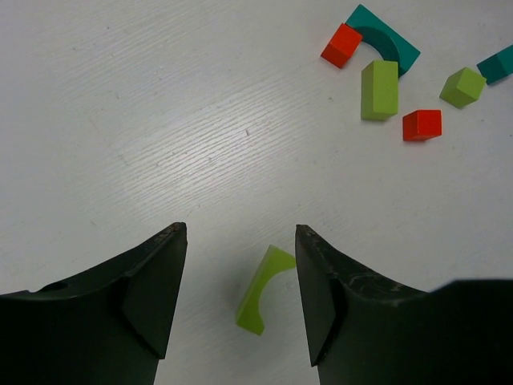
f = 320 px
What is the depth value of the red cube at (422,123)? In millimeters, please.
294 mm from the camera.

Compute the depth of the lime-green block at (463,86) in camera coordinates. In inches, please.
It's 11.8 in away.

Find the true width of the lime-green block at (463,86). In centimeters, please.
About 3.3 cm across.

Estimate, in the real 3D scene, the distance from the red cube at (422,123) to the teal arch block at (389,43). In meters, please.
I get 0.084 m.

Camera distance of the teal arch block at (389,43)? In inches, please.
I'd estimate 11.8 in.

